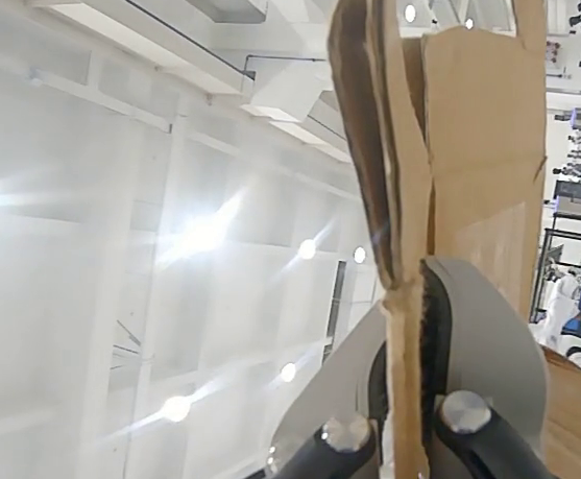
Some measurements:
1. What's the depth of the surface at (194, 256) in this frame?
486 cm.
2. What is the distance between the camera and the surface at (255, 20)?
513 cm.
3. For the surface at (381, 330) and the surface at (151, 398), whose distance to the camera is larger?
The surface at (151, 398).
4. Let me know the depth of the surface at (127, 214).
439 cm.
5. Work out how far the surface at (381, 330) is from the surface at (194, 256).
483 cm.
